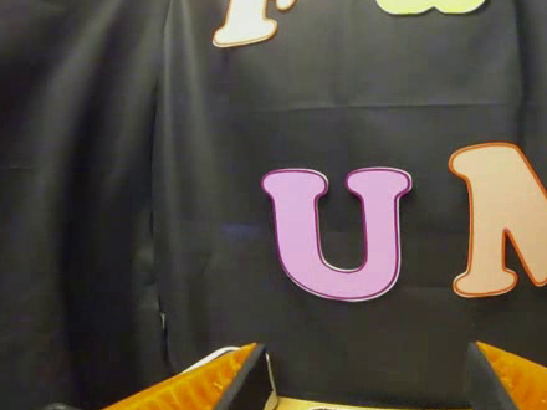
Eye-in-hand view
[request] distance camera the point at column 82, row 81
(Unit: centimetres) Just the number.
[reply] 76.2
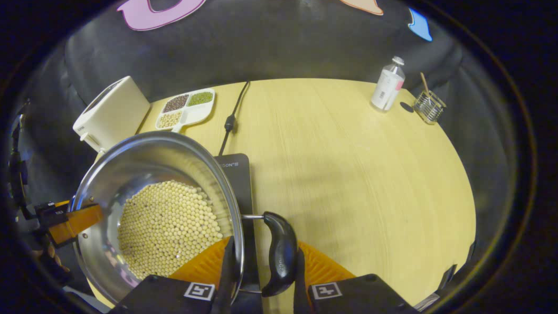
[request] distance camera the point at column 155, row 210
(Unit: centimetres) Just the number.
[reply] 17.7
